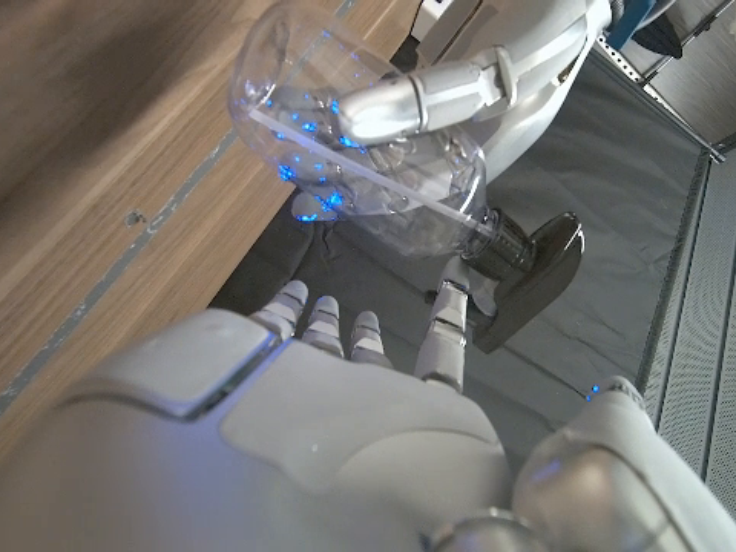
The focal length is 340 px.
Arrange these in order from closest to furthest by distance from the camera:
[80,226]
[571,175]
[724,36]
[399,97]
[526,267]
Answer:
[399,97] < [526,267] < [80,226] < [571,175] < [724,36]

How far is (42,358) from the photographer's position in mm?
291

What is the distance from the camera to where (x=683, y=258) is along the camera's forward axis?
0.776 metres

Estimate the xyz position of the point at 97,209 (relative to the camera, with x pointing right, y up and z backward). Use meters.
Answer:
(-0.181, 0.041, -0.259)

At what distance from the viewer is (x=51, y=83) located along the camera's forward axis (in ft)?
0.622

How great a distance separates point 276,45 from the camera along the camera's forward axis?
0.424 ft

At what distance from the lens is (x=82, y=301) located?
0.977 ft

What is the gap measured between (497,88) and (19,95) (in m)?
0.215

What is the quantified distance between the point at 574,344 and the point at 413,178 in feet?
2.331

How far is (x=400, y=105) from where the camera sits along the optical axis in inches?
4.60

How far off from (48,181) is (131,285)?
148 millimetres

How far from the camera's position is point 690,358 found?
3.878ft

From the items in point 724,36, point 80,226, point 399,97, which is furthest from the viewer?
point 724,36

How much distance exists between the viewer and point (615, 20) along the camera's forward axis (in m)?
0.170

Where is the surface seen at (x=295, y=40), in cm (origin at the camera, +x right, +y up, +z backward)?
(-2.5, 7.9, -13.1)

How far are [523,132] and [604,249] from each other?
73.4cm

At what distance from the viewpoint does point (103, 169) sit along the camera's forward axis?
9.70 inches

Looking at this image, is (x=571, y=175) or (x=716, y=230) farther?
(x=716, y=230)

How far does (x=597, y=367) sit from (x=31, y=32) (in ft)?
2.857

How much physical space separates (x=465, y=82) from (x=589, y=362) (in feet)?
2.475

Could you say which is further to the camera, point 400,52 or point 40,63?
point 400,52

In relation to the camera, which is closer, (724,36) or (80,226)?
(80,226)

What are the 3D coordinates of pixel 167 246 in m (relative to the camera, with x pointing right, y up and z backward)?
(-0.195, 0.027, -0.367)
